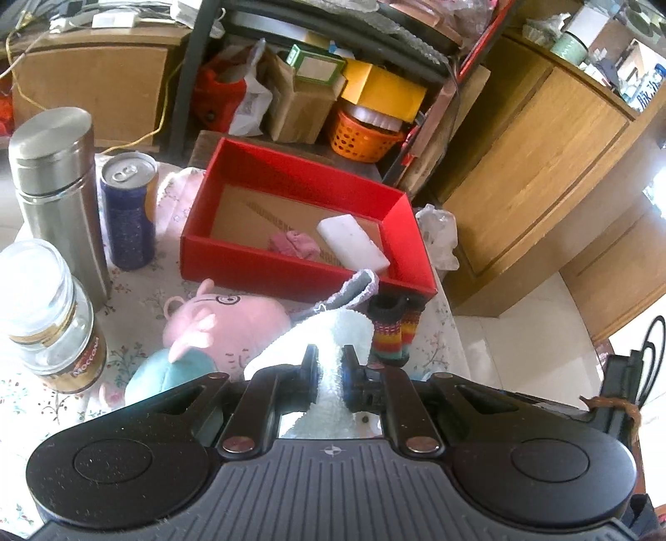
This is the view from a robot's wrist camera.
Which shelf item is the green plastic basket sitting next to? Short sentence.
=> The plastic basket on the shelf is orange, not green, and it sits next to a cardboard box.
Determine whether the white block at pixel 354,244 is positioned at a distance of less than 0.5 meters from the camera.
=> yes
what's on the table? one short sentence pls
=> A steel thermos, a drink can, a lidded glass jar, a pig plush, a whitish cloth, small striped knit items and an open box with a few things in it.
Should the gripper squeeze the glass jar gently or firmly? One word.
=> Gently
